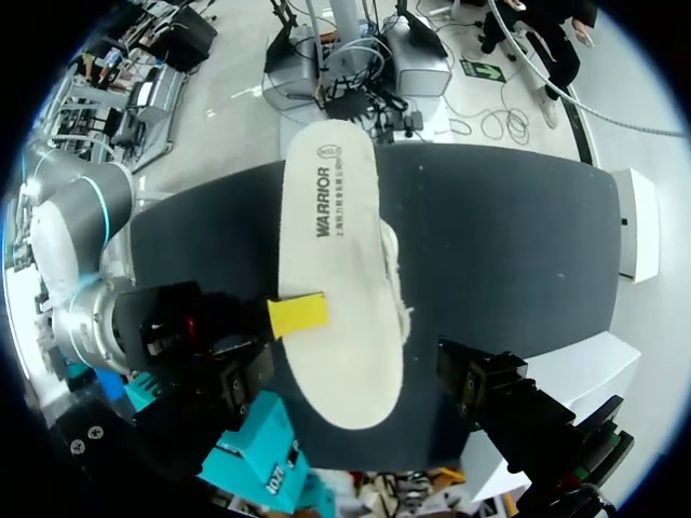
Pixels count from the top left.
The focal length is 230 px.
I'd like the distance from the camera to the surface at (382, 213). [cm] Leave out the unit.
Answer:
29.7
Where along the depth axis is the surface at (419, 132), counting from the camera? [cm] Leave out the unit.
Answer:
82.2
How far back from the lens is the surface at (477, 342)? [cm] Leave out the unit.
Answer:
31.2
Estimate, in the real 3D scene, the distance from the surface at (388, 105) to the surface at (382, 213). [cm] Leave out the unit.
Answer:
84.9
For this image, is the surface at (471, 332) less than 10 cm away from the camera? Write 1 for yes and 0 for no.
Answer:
0
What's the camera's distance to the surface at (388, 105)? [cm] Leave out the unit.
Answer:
82.6
